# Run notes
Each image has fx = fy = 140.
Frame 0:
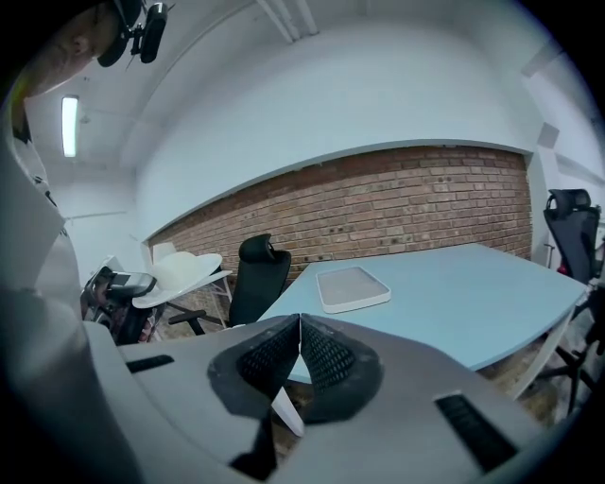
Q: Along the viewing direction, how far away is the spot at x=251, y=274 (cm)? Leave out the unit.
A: 89.6
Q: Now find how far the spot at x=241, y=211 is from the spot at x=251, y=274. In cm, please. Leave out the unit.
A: 59.6
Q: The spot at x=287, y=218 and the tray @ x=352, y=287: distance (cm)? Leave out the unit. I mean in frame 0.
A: 70.9
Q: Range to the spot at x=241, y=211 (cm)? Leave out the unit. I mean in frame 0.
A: 117.8
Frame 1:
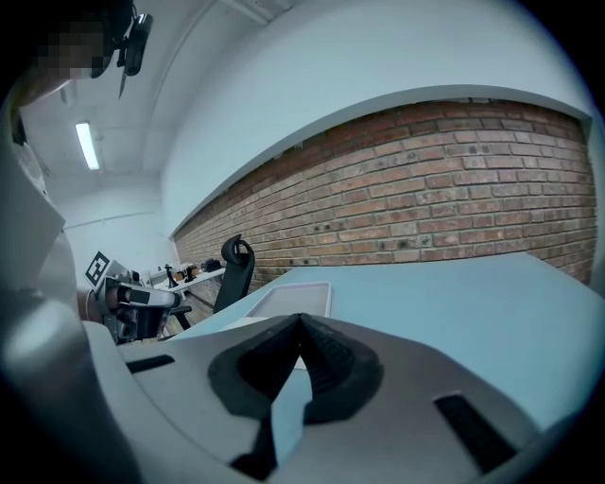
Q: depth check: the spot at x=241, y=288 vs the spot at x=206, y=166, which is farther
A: spot at x=206, y=166
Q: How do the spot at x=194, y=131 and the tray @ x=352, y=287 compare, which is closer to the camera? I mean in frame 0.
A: tray @ x=352, y=287
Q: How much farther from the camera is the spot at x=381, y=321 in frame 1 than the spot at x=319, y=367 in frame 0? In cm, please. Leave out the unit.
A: 20.6
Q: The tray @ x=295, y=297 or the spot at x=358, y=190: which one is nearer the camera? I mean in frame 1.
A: tray @ x=295, y=297
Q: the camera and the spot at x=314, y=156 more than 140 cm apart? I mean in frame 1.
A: no
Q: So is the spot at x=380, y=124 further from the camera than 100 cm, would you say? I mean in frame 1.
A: no
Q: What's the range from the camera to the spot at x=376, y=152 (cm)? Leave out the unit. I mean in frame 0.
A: 78.7
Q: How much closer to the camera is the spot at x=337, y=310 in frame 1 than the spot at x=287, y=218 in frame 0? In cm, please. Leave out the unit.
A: 68.5
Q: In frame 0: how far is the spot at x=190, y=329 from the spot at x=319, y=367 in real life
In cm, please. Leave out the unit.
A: 223.9
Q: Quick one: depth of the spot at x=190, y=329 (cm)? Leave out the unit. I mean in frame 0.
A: 141.7
